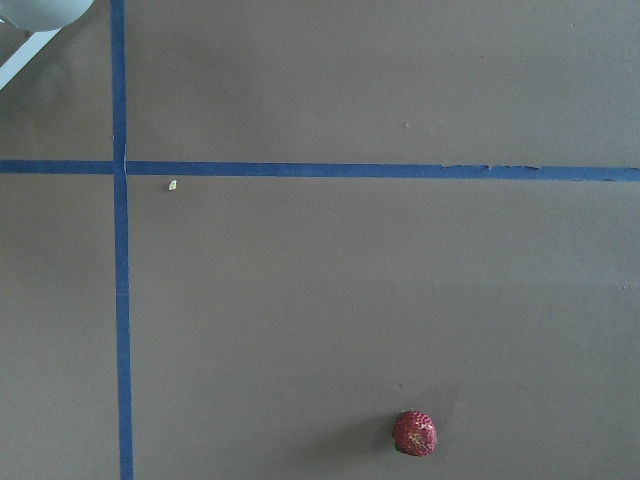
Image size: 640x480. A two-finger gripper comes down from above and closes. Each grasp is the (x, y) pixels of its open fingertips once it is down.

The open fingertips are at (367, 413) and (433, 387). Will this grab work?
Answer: No

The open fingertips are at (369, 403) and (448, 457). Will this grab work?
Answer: Yes

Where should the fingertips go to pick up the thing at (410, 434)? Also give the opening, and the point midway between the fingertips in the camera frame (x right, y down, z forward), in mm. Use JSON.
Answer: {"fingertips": [[377, 438], [443, 414]], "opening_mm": 52, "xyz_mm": [65, 134, 339]}

